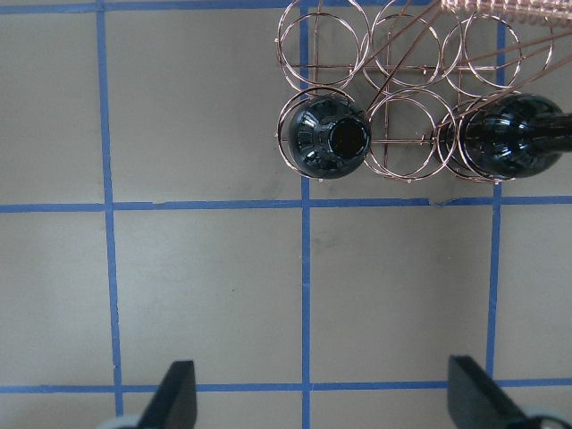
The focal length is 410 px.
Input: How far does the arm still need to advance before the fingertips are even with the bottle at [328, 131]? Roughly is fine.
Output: ~10 cm
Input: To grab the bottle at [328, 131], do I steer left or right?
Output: right
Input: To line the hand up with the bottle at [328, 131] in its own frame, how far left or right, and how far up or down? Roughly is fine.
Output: 1 cm to the right and 10 cm up
